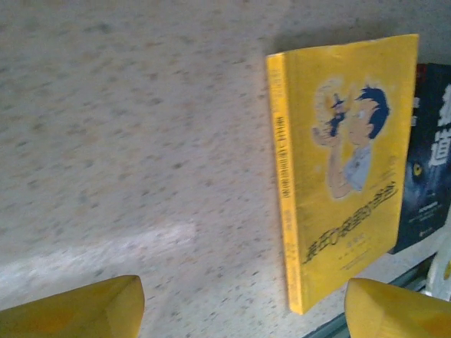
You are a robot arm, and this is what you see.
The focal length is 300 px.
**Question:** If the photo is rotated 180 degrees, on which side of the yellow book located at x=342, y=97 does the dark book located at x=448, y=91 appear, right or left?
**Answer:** left

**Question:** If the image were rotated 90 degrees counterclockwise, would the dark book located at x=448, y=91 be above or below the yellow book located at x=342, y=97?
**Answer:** above

